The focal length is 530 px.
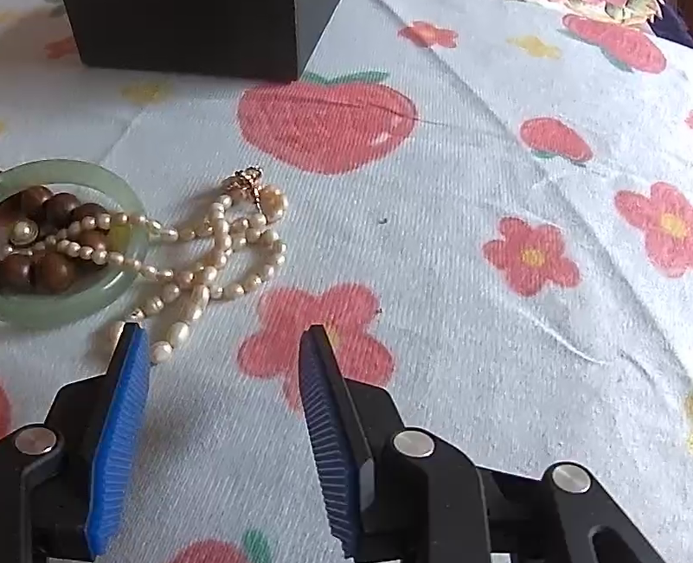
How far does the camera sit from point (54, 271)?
150mm

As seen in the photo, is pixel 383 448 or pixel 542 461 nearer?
pixel 383 448

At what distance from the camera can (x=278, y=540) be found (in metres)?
0.118

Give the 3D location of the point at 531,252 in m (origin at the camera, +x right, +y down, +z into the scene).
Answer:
(0.066, -0.008, 0.180)

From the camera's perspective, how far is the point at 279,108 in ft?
0.742

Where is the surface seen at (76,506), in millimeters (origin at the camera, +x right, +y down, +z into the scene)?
(-36, 34, 65)

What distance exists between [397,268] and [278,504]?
0.272ft

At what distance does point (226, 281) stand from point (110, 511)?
0.102 meters

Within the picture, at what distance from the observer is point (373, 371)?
0.489 feet

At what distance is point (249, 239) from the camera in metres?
0.176

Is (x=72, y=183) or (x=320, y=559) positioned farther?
(x=72, y=183)

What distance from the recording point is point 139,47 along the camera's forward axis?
0.235 m

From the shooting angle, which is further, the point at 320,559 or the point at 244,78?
the point at 244,78

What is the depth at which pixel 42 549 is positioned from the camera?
0.059 metres

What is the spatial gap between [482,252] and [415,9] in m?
0.201

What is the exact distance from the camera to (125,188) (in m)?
0.175
